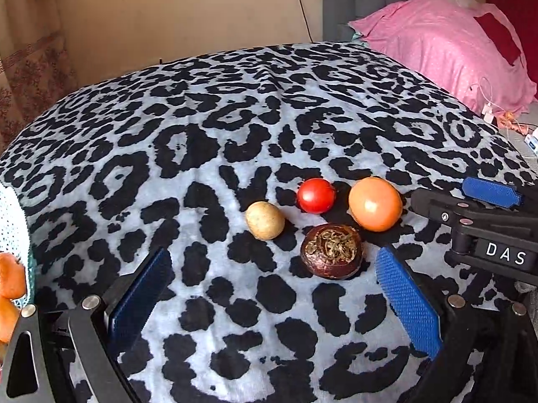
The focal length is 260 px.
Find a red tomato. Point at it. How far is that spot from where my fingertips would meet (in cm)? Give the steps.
Where the fingertips would meet: at (271, 243), depth ≈ 13.1 cm
Red tomato: at (316, 193), depth ≈ 18.6 cm
Forward = object depth - fingertip depth = 18.6 - 13.1 = 5.5 cm
Right of the fingertips ≈ 3.3 cm
Down from the fingertips ≈ -2.2 cm
Distance = √(forward² + right² + down²) = √(5.5² + 3.3² + (-2.2)²) = 6.8 cm
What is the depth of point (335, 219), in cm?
19.2
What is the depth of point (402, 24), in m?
1.140
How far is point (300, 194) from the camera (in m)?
0.190
